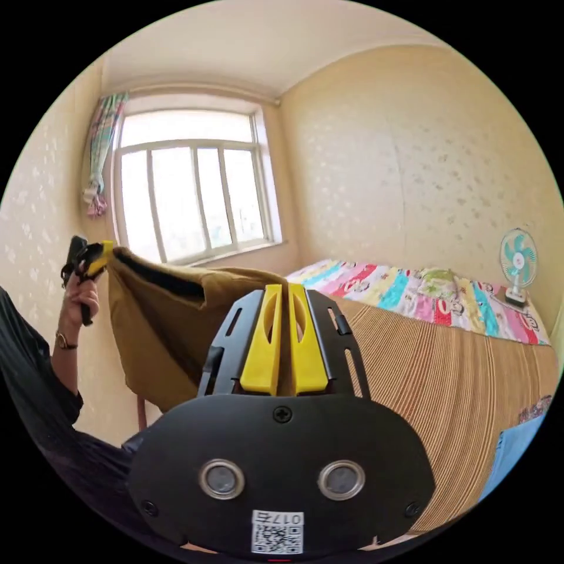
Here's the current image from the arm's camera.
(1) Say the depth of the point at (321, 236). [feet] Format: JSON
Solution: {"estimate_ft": 7.5}
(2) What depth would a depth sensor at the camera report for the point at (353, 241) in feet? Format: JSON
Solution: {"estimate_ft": 6.4}
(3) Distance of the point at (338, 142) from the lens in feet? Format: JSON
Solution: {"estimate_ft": 4.9}
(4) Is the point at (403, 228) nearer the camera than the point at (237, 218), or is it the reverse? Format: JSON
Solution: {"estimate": "point at (403, 228)"}
